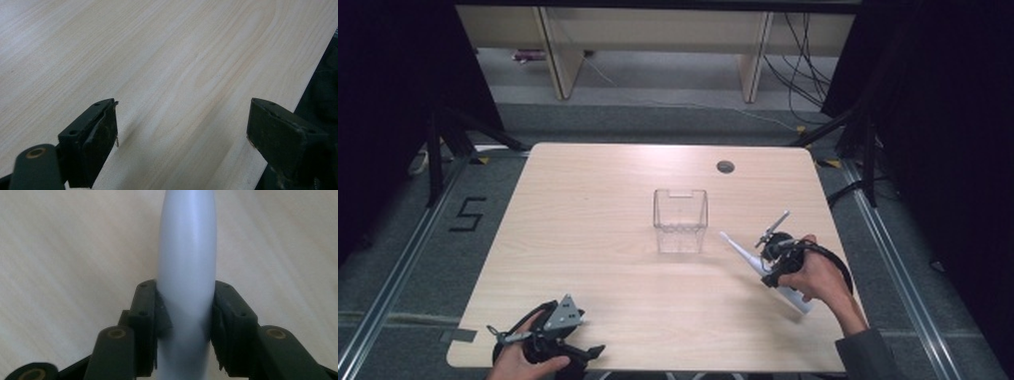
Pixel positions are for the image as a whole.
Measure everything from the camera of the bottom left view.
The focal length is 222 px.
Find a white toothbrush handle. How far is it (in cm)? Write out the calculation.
Pixel: (186, 262)
Opposite edges: (158, 286), (213, 289)
Span in the image = √((213 − 158)² + (289 − 286)²) = 55 px
True span ≈ 2.2 cm
Depth = focal length × true span / span in the image = 222 × 2.2 / 55 = 8.9 cm
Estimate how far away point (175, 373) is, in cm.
9.1
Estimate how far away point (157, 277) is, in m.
0.093
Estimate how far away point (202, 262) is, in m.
0.084
